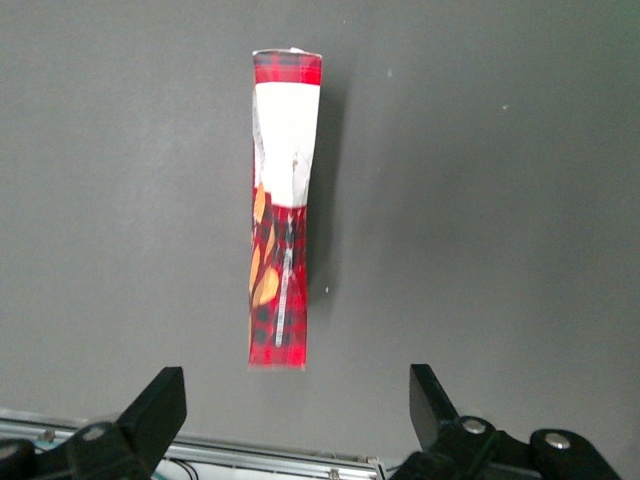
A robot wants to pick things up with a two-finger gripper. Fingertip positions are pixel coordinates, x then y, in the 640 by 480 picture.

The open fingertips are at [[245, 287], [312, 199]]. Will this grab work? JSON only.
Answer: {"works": false, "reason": "slips"}

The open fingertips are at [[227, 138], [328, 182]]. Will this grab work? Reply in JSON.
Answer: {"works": true}

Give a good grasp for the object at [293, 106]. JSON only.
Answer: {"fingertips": [[237, 209], [320, 213]]}

